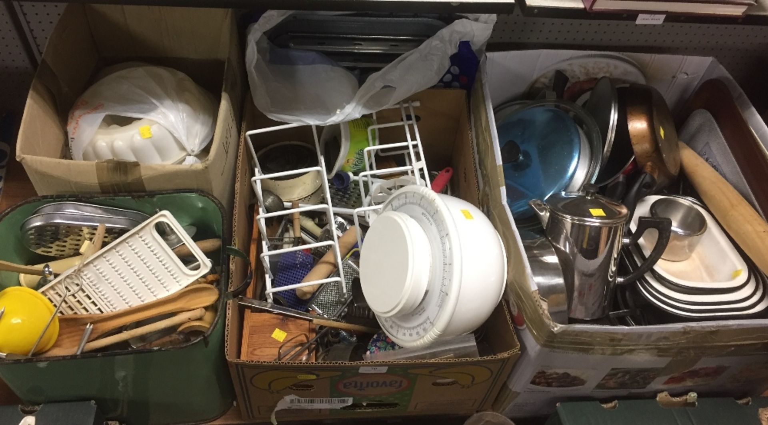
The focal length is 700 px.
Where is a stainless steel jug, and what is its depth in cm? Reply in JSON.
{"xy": [595, 246], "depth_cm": 93.9}
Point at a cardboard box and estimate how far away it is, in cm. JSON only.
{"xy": [373, 376], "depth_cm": 93.7}
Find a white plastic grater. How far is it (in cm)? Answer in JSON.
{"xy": [129, 271], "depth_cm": 95.6}
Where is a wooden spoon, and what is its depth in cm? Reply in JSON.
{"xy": [128, 316], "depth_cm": 92.4}
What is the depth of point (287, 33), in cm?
111.4
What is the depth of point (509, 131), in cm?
117.2
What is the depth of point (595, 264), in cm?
95.2
